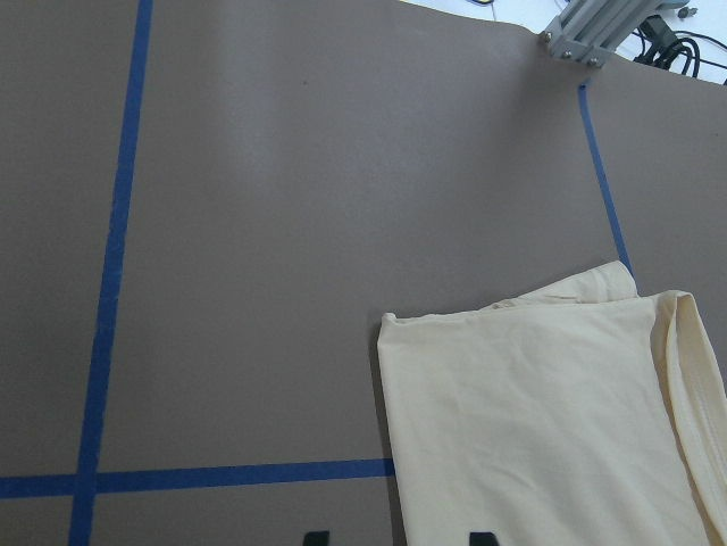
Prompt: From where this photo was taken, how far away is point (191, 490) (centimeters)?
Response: 28.0

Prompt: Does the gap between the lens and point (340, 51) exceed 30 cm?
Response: Yes.

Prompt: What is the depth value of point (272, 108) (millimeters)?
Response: 392

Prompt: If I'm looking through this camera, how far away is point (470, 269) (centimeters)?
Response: 39.6

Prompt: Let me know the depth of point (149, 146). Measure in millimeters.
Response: 348

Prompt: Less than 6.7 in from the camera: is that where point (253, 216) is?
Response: No.

